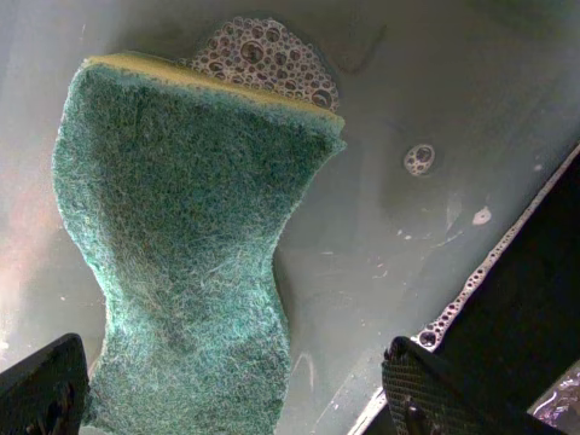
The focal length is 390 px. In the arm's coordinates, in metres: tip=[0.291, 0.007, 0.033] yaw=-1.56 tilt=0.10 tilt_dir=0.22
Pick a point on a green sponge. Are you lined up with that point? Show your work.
Green sponge: pixel (184, 242)
Going straight down, the gripper lands at: (232, 342)
Error right in the image ≈ -0.011 m
Error up in the image ≈ 0.029 m
Image right, in the arm's axes = (cos(yaw), sin(yaw)) = (cos(-1.56), sin(-1.56)) = (0.011, -1.000)
Image up, in the arm's axes = (-sin(yaw), cos(yaw)) = (1.000, 0.011)
Move = error right × image right + error up × image up = -0.011 × (0.011, -1.000) + 0.029 × (1.000, 0.011) = (0.029, 0.011) m
New position = tip + move = (0.291, 0.007) + (0.029, 0.011) = (0.320, 0.018) m
Distance to move = √(0.029² + 0.011²) = 0.031 m
Lined up (within 0.02 m)? 0.031 ≥ 0.02, so no
